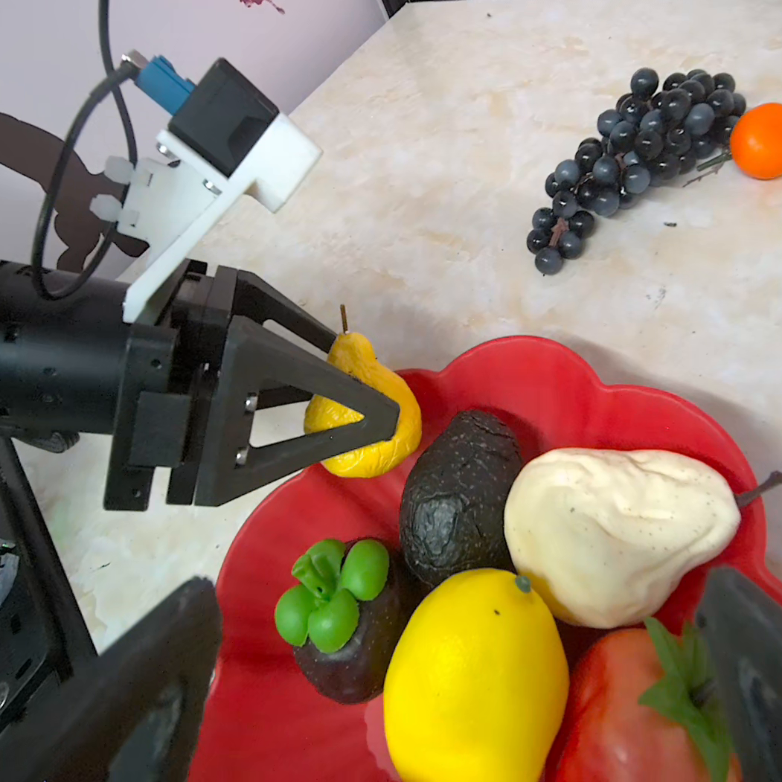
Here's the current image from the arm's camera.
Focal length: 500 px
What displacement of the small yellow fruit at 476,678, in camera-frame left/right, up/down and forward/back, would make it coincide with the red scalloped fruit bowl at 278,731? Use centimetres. left: 8.6; down: 5.9; forward: 5.6
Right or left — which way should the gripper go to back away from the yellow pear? right
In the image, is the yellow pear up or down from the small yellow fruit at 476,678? up
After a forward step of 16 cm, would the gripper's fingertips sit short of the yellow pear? no
